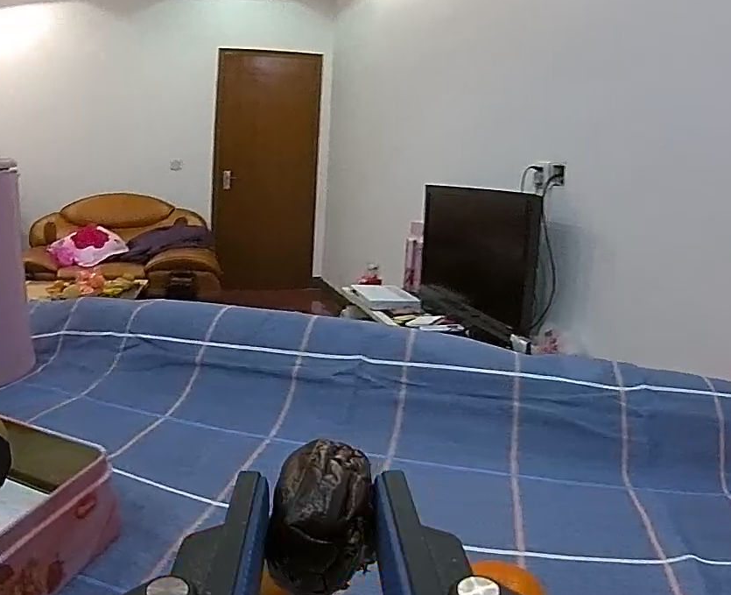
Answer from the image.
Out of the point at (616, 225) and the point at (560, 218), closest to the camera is the point at (616, 225).
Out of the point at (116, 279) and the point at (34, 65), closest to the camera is the point at (116, 279).
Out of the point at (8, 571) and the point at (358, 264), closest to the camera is the point at (8, 571).
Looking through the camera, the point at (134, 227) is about 3.68 metres away.
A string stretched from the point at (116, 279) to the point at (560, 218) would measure 2.21 metres.
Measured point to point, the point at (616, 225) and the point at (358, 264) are 2.40 metres apart.
